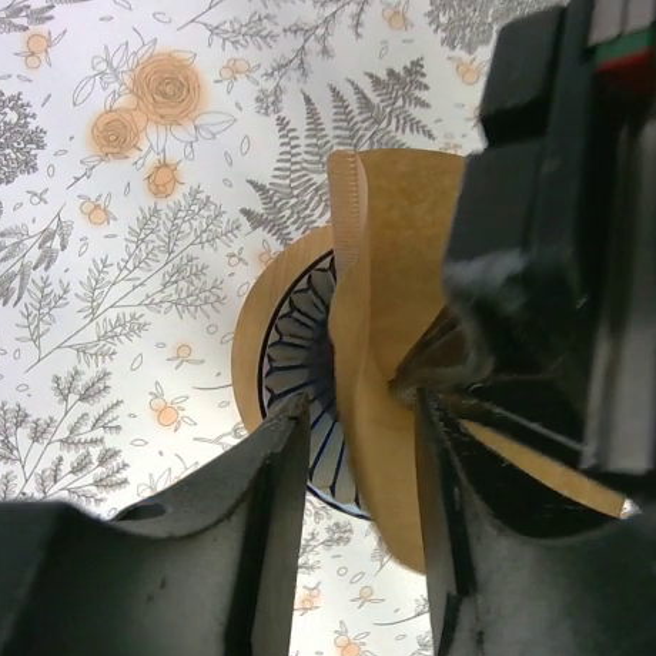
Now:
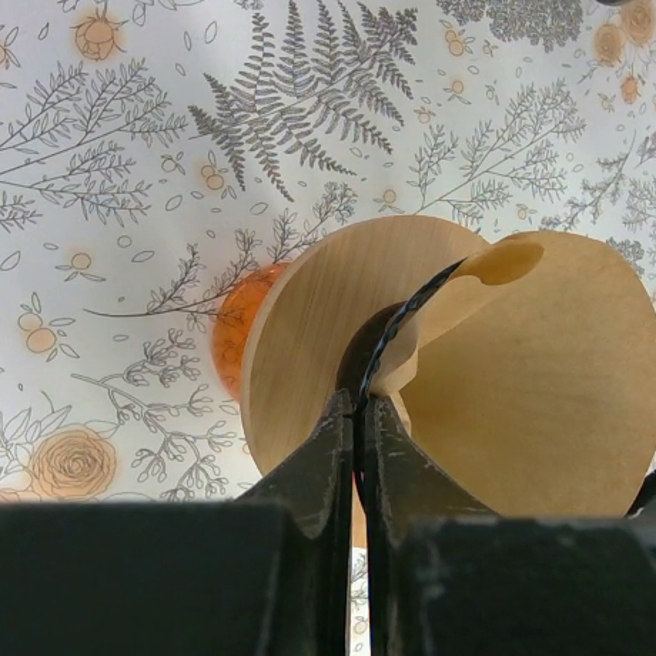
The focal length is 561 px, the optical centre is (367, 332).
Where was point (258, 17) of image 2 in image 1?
[281, 119]
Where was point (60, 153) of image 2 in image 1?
[154, 274]
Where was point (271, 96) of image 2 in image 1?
[304, 179]
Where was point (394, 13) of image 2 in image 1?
[401, 69]
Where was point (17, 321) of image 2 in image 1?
[149, 405]
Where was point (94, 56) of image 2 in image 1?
[163, 194]
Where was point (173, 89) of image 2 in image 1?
[225, 200]
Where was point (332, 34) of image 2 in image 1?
[347, 109]
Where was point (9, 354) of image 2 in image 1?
[148, 430]
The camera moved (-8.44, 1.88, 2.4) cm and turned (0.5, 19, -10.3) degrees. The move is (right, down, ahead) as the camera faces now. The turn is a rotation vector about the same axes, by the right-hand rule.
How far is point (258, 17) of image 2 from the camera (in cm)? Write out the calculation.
Match in image 1: (281, 119)
Lens distortion: small
Without the rotation = (281, 119) rotated by (-0.5, -19, 10.3) degrees = (120, 72)
Parallax in x = 120 - 258 = -138 px
Pixels from centre = 120 - 367 = -247 px
Depth = (focal length * move right - pixels from centre * move ahead) / parallax = (561 * (-8.44) - (-247) * 2.4) / (-138) = (-4734.84 - (-592.8)) / (-138) = -4142.04 / (-138) = 30.0 cm
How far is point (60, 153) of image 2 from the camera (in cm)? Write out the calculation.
Match in image 1: (154, 274)
Lens distortion: small
Without the rotation = (154, 274) rotated by (-0.5, -19, 10.3) degrees = (-80, 203)
Parallax in x = -80 - 60 = -140 px
Pixels from centre = -80 - 367 = -447 px
Depth = (focal length * move right - pixels from centre * move ahead) / parallax = (561 * (-8.44) - (-447) * 2.4) / (-140) = (-4734.84 - (-1072.8)) / (-140) = -3662.04 / (-140) = 26.2 cm
